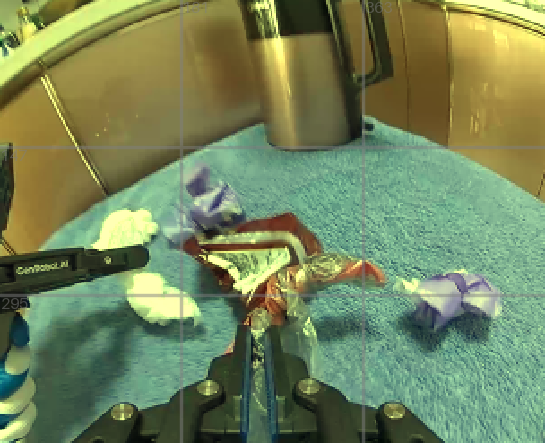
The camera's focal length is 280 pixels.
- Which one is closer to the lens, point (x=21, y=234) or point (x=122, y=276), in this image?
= point (x=122, y=276)
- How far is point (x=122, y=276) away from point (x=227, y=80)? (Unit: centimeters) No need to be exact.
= 45
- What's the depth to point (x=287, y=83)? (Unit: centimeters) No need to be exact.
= 33
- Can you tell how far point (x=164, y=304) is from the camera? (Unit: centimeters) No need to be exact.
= 17
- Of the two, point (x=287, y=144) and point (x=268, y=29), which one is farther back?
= point (x=287, y=144)
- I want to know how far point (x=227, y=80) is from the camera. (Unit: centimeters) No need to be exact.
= 48
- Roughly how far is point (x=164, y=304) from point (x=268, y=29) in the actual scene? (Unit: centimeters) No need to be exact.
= 33
